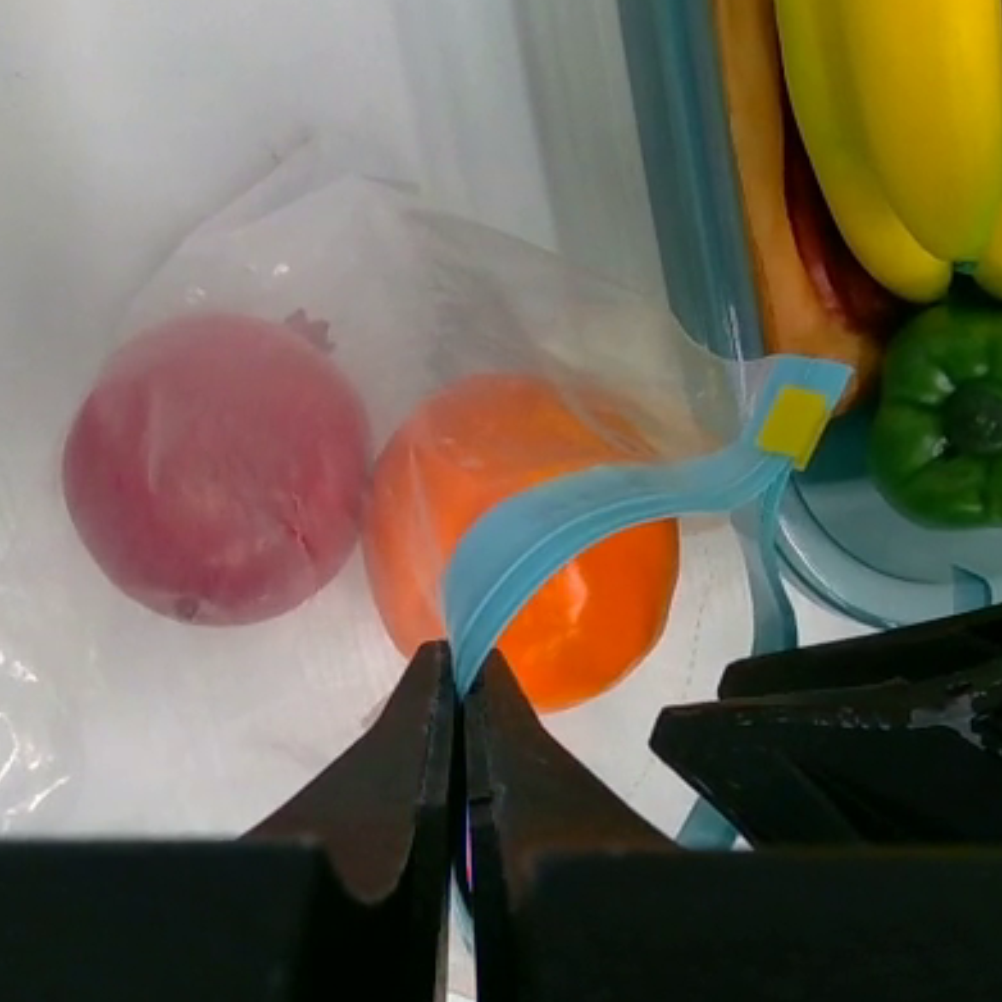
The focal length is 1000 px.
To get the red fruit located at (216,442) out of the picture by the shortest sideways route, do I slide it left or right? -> left
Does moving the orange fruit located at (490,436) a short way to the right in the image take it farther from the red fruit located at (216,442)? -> yes
